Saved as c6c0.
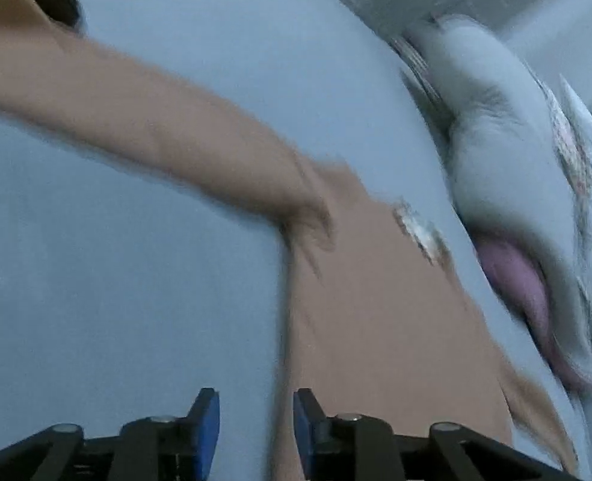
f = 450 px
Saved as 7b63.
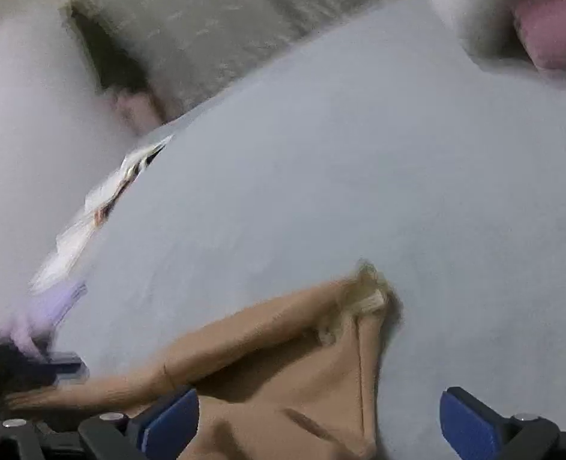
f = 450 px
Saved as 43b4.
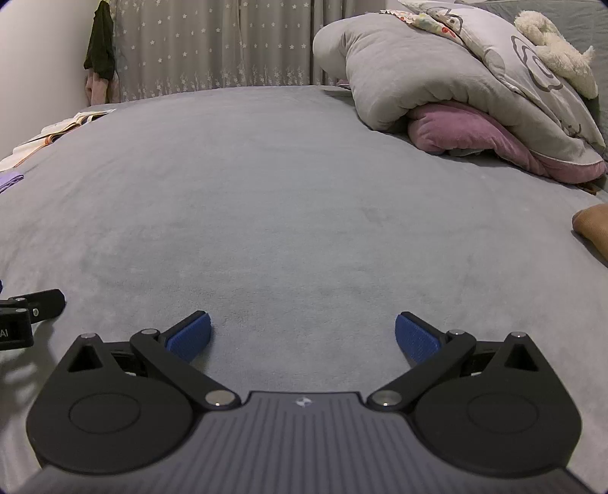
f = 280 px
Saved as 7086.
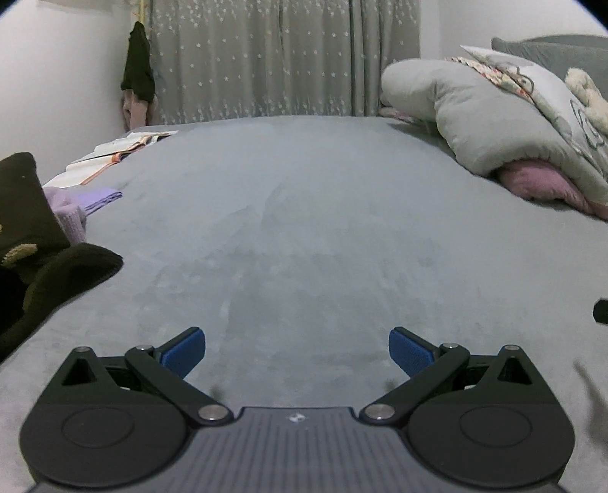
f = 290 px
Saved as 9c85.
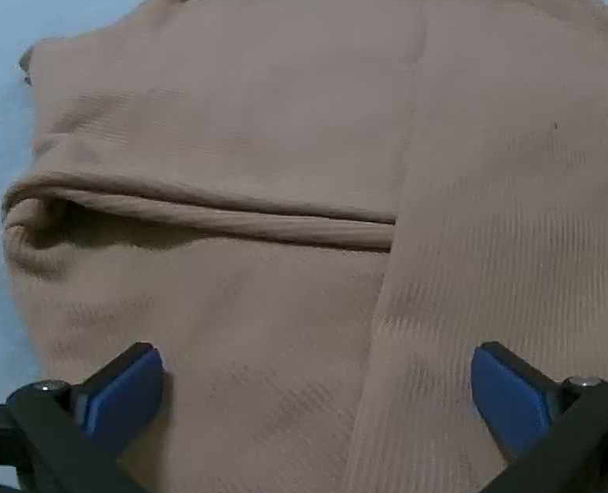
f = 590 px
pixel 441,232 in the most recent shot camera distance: 18.0cm
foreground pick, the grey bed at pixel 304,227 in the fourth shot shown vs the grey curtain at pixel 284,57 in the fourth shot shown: the grey bed
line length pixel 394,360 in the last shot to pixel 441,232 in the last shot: 4.9cm
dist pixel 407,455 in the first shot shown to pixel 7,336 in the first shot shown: 15.7cm
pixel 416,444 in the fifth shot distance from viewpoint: 13.3cm
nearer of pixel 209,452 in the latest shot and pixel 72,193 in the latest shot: pixel 209,452 in the latest shot
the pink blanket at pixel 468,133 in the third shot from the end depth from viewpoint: 35.5cm
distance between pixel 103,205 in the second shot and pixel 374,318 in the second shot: 119.9cm
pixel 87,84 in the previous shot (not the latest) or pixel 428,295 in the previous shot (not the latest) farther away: pixel 87,84 in the previous shot (not the latest)
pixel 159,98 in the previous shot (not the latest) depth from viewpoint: 201.2cm
